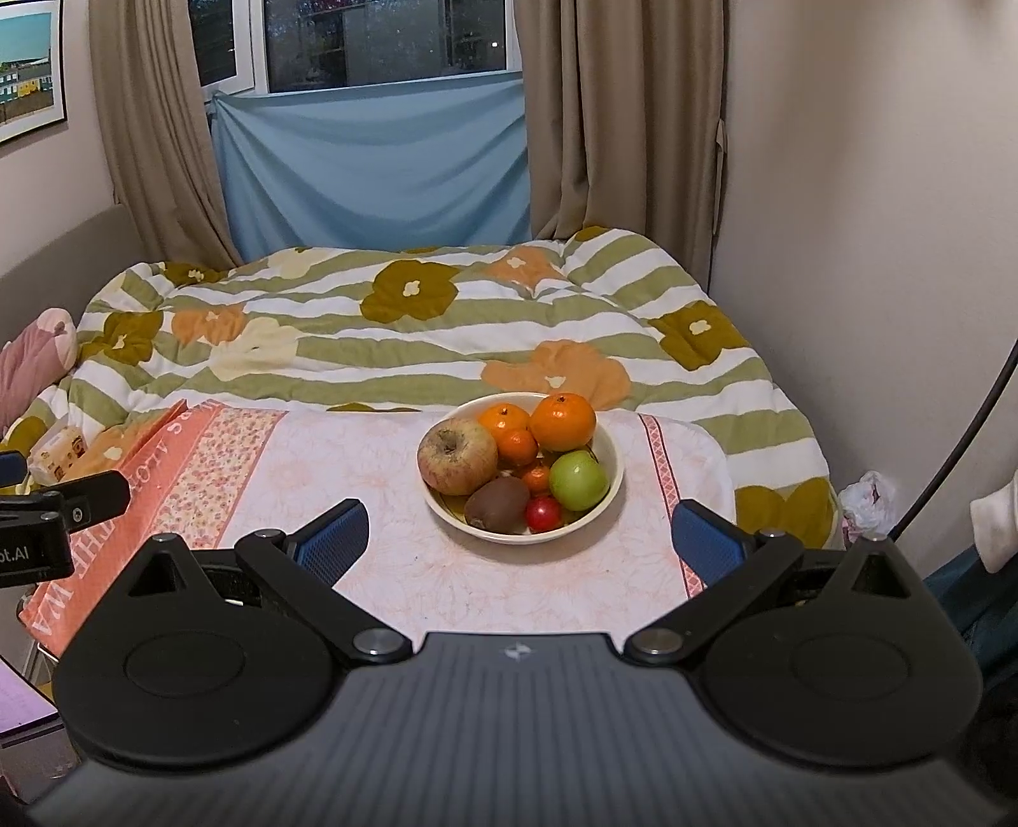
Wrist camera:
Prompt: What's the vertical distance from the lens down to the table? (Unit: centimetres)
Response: 36.3 centimeters

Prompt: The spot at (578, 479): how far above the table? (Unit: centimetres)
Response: 5.7 centimeters

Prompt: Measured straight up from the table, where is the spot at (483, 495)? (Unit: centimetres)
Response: 3.9 centimeters

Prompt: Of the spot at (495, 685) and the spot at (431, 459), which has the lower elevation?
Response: The spot at (431, 459)

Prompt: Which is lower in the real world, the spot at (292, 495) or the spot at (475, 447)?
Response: The spot at (292, 495)

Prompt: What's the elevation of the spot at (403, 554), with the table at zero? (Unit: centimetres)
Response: 0.0 centimeters

